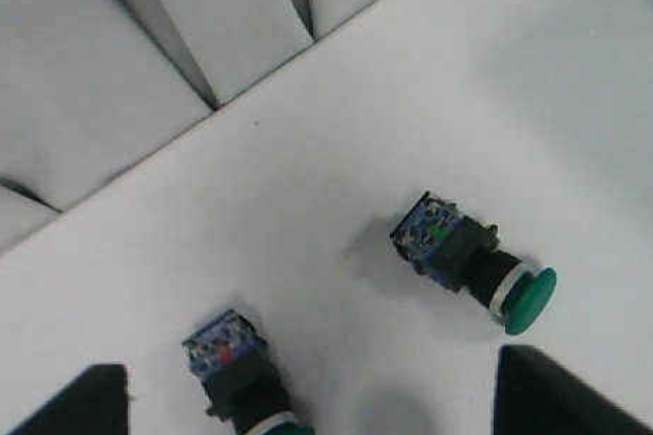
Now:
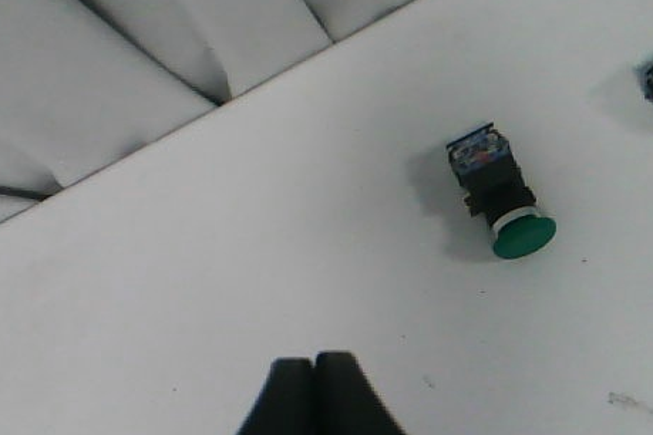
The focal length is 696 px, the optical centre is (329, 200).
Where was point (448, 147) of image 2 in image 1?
[185, 344]
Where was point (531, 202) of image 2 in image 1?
[285, 405]
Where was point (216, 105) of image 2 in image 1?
out of view
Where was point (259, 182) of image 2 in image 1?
out of view
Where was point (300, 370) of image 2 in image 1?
on the gripper
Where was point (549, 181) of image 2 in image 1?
[309, 365]
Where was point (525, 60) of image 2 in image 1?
[271, 218]
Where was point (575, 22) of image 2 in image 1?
[319, 170]
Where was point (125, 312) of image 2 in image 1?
out of view
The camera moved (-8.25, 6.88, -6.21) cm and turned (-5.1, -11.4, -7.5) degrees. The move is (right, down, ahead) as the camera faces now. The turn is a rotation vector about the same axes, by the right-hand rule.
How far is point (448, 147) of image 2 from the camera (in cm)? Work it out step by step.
In image 1: (185, 344)
Lens distortion: small
Corrected for the turn = (185, 344) rotated by (5.1, 11.4, 7.5) degrees = (313, 268)
Shift in x = 313 - 448 = -135 px
Pixels from centre = 313 - 329 = -16 px
Depth = (focal length × move right - pixels from centre × move ahead) / shift = (696 × (-8.25) - (-16) × (-6.21)) / (-135) = (-5742 - 99.36) / (-135) = -5841.36 / (-135) = 43.3 cm
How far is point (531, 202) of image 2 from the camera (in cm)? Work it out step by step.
In image 1: (285, 405)
Lens distortion: small
Corrected for the turn = (285, 405) rotated by (5.1, 11.4, 7.5) degrees = (401, 342)
Shift in y = 342 - 202 = 140 px
Pixels from centre = 342 - 200 = 142 px
Depth = (focal length × move down - pixels from centre × move ahead) / shift = (696 × 6.88 - 142 × (-6.21)) / 140 = (4788.48 - (-881.82)) / 140 = 5670.3 / 140 = 40.5 cm
